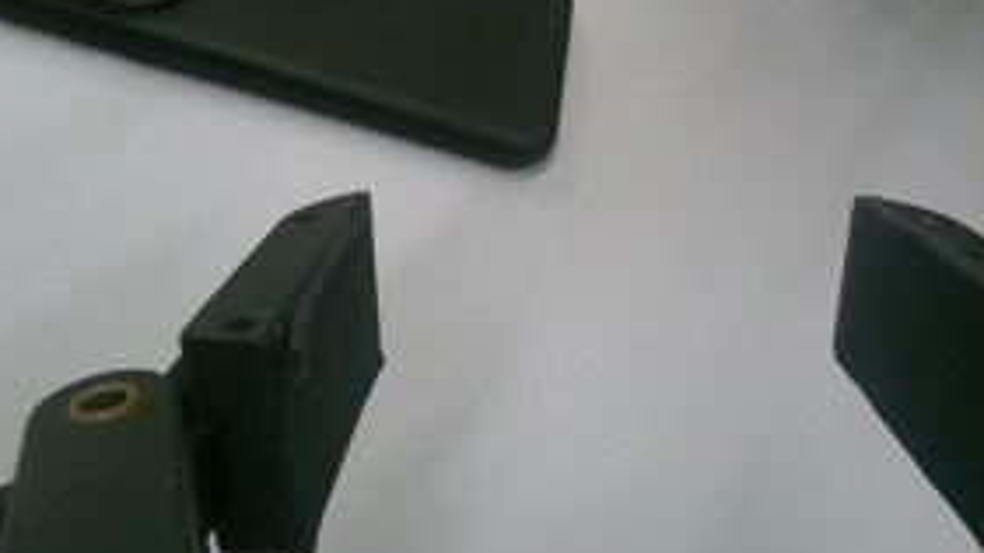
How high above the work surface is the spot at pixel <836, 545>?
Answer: 0.000m
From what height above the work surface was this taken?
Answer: 0.156m
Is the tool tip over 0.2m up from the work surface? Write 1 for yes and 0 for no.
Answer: 0
